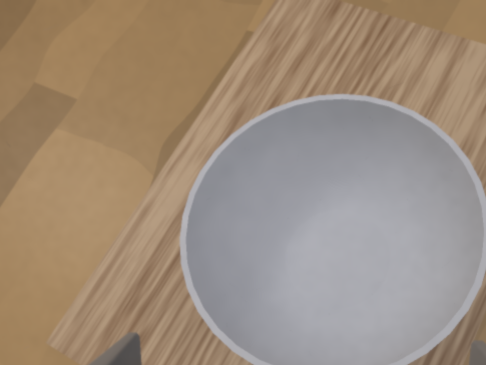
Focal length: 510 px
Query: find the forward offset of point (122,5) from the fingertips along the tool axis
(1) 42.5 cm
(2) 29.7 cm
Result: (2) 29.7 cm
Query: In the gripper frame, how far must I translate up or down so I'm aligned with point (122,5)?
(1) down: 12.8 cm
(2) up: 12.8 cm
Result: (2) up: 12.8 cm
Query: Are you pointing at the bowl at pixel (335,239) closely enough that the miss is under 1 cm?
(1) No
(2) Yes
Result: (1) No
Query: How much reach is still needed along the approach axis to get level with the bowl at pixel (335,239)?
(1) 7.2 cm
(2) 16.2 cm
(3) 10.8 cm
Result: (2) 16.2 cm
